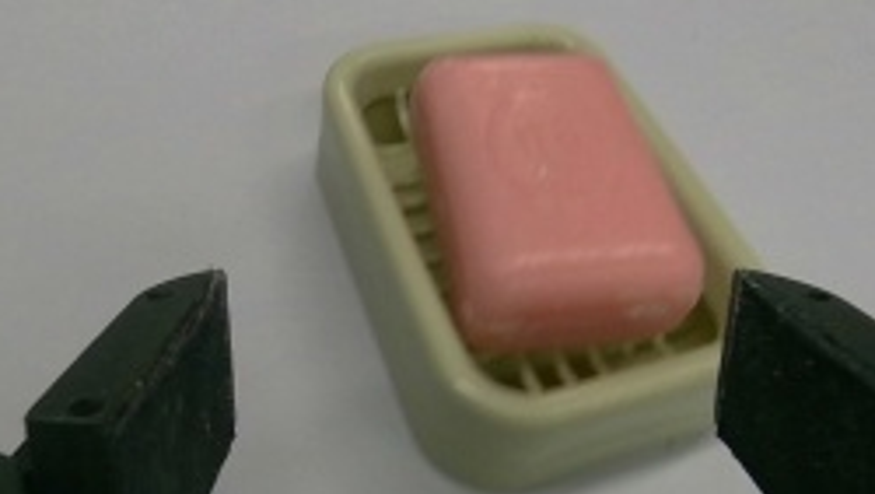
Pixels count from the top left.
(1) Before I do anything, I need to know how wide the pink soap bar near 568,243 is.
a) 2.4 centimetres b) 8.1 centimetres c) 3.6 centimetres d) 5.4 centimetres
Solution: d
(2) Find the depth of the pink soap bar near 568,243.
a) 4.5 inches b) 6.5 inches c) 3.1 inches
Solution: b
